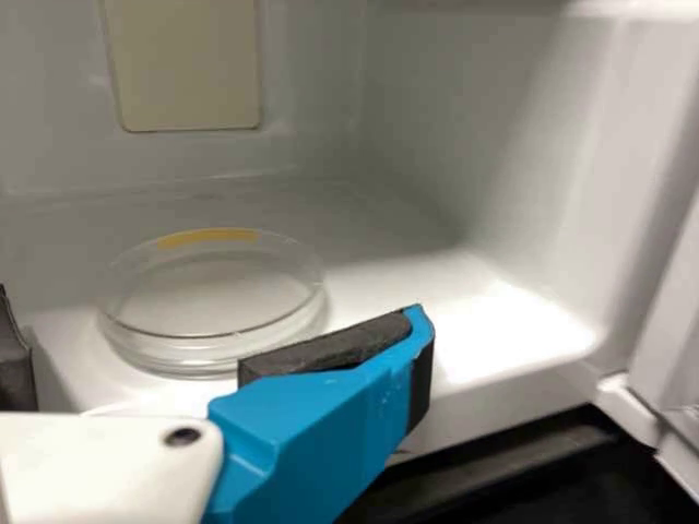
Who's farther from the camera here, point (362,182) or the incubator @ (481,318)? point (362,182)
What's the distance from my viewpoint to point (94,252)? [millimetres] 300
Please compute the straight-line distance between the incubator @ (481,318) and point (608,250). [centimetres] 6.5
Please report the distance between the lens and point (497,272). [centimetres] 27.8
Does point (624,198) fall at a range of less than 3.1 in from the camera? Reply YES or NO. NO
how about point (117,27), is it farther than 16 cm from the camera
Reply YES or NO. YES
